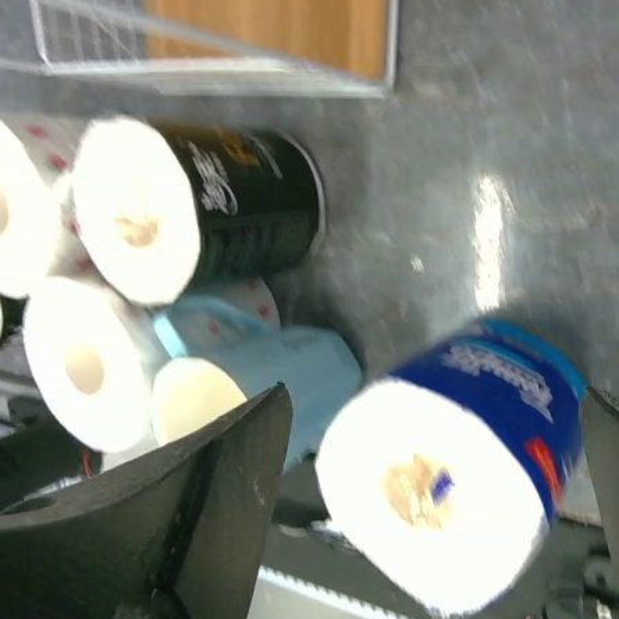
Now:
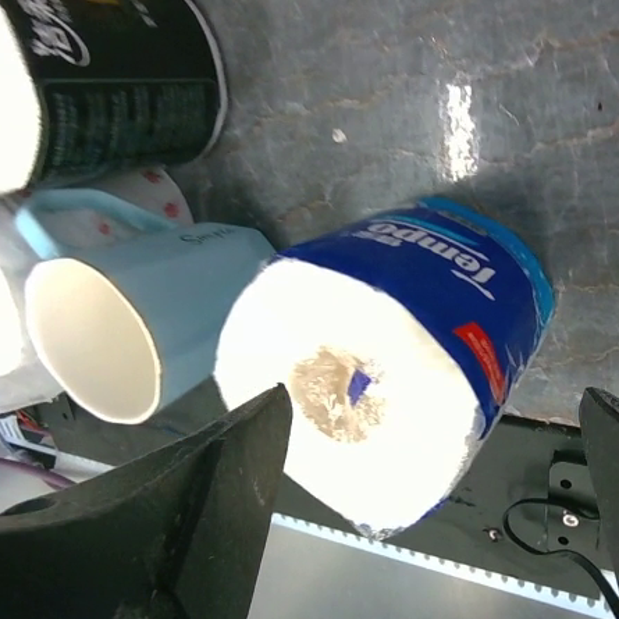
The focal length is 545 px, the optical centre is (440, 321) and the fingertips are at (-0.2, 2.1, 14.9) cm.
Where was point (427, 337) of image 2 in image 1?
[504, 450]
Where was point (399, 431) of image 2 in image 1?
[473, 527]
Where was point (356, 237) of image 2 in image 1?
[444, 363]
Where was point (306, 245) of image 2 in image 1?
[406, 368]
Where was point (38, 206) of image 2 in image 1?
[172, 312]
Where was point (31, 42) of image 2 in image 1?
[203, 199]
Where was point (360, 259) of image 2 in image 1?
[450, 384]
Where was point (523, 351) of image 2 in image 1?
[573, 459]
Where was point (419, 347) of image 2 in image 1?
[496, 457]
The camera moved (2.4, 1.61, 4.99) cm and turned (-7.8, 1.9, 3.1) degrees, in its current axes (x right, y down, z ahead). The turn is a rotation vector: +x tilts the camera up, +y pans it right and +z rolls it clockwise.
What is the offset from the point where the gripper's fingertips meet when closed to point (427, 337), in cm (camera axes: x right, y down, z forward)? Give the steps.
Same point in image 1: (504, 450)
Lens distortion: small
With the camera's turn undone = (504, 450) rotated by (7.8, -1.9, -3.1) degrees = (489, 370)
Parallax in x = 489 - 427 = 62 px
Pixels from centre = 489 - 440 = 49 px
Depth = (focal length * move right - pixels from centre * move ahead) / parallax = (545 * 2.4 - 49 * 4.99) / 62 = (1308 - 244.51) / 62 = 1063.49 / 62 = 17.2 cm
Right of the camera = (x - centre x) * depth / focal length = (427 - 440) * 17.2 / 545 = -0.4 cm
Down from the camera = (y - centre y) * depth / focal length = (337 - 321) * 17.2 / 545 = 0.5 cm
Offset = (right, down, depth) - fingertips = (-0.4, 0.5, 17.2) - (-0.2, 2.1, 14.9) = (-0.2, -1.6, 2.3) cm
Between the fingers? no
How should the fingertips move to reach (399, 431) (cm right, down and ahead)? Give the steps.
Same point in image 1: (473, 527)
Lens distortion: small
With the camera's turn undone = (473, 527) rotated by (7.8, -1.9, -3.1) degrees = (463, 444)
Parallax in x = 463 - 399 = 64 px
Pixels from centre = 463 - 440 = 23 px
Depth = (focal length * move right - pixels from centre * move ahead) / parallax = (545 * 2.4 - 23 * 4.99) / 64 = (1308 - 114.77) / 64 = 1193.23 / 64 = 18.6 cm
Right of the camera = (x - centre x) * depth / focal length = (399 - 440) * 18.6 / 545 = -1.4 cm
Down from the camera = (y - centre y) * depth / focal length = (431 - 321) * 18.6 / 545 = 3.8 cm
Offset = (right, down, depth) - fingertips = (-1.4, 3.8, 18.6) - (-0.2, 2.1, 14.9) = (-1.2, 1.7, 3.7) cm
Between the fingers? no
